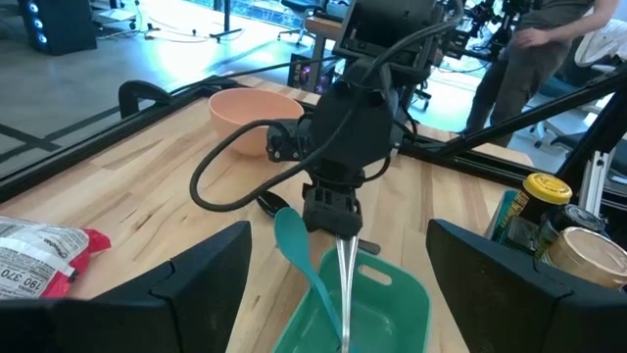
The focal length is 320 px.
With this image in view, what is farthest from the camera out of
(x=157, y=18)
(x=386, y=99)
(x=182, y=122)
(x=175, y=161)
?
(x=157, y=18)

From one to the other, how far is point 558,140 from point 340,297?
326.3 centimetres

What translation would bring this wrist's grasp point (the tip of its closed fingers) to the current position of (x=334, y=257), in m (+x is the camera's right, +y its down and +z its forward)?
(0.008, 0.055, 0.192)

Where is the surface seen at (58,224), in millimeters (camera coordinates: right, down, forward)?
(-279, 48, 341)

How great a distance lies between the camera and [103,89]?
2536mm

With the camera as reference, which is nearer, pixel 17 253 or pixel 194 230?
pixel 17 253

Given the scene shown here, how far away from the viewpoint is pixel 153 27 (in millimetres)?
4051

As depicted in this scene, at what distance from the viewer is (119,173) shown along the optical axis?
42.7 cm

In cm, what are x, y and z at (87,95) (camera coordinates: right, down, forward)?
(-175.2, -64.6, 241.3)

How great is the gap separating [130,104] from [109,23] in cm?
410.8

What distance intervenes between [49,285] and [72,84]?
2.97 m

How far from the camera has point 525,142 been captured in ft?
9.62

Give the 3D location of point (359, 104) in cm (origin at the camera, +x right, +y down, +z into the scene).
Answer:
(3.1, -5.4, 22.8)

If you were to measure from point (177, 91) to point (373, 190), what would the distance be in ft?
1.41

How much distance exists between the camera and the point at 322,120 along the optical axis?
24.2cm

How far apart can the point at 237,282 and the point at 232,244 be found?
0.042 ft

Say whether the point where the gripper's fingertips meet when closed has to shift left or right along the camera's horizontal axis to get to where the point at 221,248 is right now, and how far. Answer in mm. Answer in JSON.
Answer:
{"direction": "left", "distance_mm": 34}

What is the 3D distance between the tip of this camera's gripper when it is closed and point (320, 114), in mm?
148

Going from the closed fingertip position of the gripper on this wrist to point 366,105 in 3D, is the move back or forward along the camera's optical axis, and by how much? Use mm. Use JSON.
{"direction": "forward", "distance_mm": 117}

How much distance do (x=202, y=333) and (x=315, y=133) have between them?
196 millimetres

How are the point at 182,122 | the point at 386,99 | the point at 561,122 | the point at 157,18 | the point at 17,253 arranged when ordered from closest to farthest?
the point at 386,99 → the point at 17,253 → the point at 182,122 → the point at 561,122 → the point at 157,18

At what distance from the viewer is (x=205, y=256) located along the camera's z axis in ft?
0.25

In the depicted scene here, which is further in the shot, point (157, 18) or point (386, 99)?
point (157, 18)

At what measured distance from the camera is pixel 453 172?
597mm

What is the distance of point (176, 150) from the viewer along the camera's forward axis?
1.624 feet

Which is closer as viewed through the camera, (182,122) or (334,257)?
(334,257)

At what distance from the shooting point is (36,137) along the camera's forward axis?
1.88 meters
